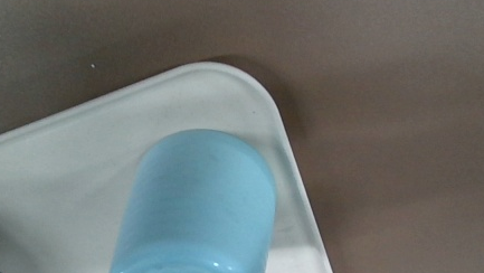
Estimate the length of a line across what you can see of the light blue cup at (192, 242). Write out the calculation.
Physical span ≈ 5.7 cm
Edges: (122, 225), (265, 260)
Span in pixels = √((265 - 122)² + (260 - 225)²) = 147 px
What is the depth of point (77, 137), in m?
0.214
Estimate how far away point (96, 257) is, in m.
0.249
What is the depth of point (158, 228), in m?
0.154
